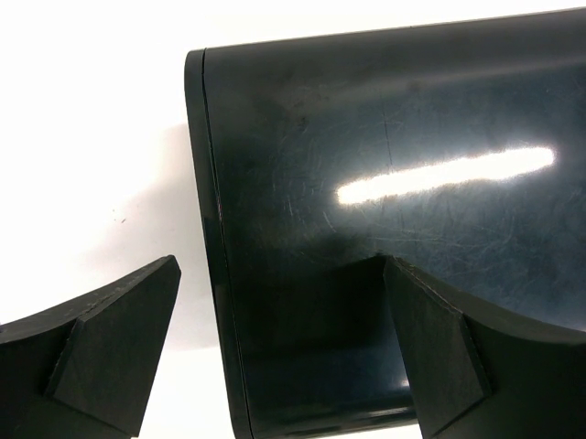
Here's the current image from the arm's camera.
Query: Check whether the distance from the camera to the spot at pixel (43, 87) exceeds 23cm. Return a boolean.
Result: True
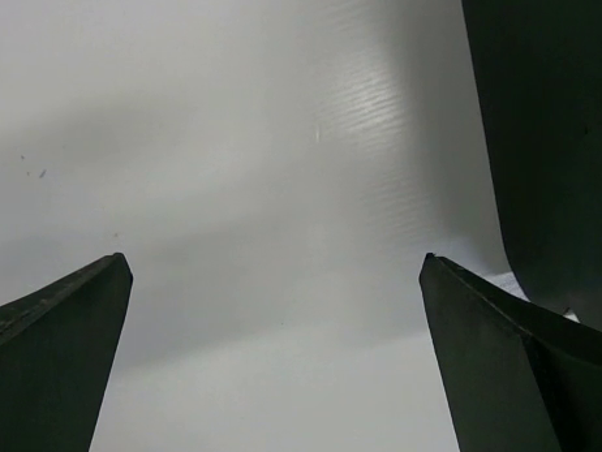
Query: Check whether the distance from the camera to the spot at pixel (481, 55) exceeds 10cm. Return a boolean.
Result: True
